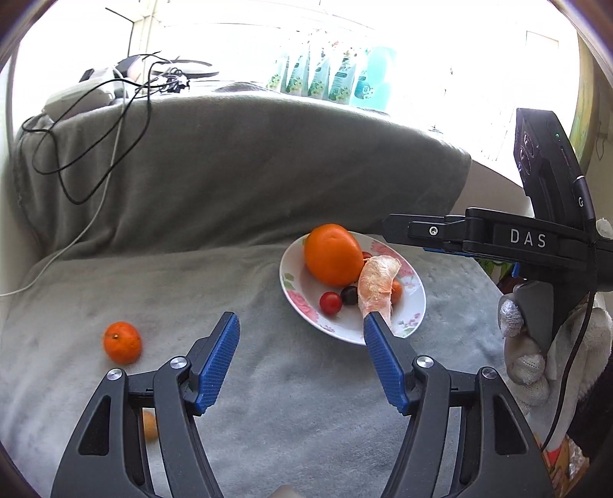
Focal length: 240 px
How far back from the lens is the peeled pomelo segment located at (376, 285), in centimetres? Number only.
23.8
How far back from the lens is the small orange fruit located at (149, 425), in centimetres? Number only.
11.9
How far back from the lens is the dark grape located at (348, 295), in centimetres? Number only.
26.0
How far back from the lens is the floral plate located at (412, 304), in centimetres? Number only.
25.8
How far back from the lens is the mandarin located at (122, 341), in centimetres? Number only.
15.5
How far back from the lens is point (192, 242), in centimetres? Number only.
31.6
